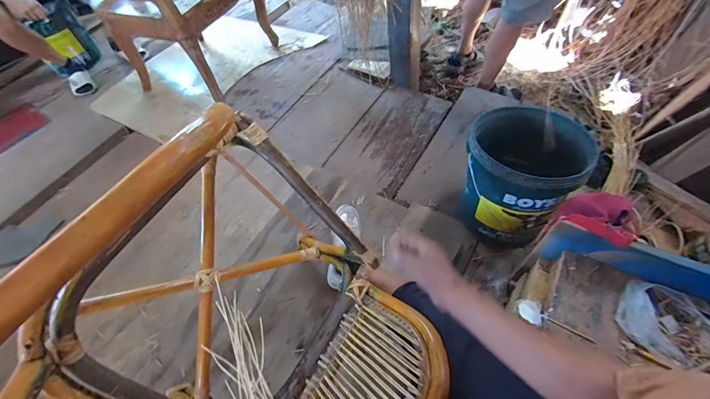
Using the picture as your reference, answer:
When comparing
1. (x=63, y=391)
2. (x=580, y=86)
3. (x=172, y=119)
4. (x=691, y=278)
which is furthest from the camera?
(x=580, y=86)

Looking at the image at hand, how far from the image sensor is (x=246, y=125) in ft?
1.887

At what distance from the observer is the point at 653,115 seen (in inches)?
52.54

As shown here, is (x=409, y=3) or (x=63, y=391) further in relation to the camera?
(x=409, y=3)

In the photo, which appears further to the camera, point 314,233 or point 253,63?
point 253,63

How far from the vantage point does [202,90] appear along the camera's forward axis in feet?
5.335

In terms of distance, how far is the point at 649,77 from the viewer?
5.054 ft

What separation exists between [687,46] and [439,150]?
1196 millimetres

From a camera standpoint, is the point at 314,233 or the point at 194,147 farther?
the point at 314,233

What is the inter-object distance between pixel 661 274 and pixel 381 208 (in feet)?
2.337

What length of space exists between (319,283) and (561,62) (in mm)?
1919

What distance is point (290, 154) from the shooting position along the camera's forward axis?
1.285 meters

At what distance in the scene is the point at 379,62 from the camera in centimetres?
141.7

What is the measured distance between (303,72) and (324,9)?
2.269 ft

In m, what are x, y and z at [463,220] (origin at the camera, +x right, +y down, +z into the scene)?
(0.363, 0.071, 1.080)

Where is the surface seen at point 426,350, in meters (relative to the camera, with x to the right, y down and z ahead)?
(0.125, 0.267, 0.572)

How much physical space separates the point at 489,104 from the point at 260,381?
1.353m

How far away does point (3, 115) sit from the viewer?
1.655 metres

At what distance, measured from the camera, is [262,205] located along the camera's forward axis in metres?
1.165

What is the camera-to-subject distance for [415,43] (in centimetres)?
134.6

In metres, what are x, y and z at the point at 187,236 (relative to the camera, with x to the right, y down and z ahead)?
(-0.563, 0.123, 1.087)

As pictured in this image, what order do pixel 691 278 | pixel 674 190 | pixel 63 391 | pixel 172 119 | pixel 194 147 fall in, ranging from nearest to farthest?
pixel 194 147 → pixel 63 391 → pixel 691 278 → pixel 674 190 → pixel 172 119

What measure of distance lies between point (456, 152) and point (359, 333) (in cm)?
85.4
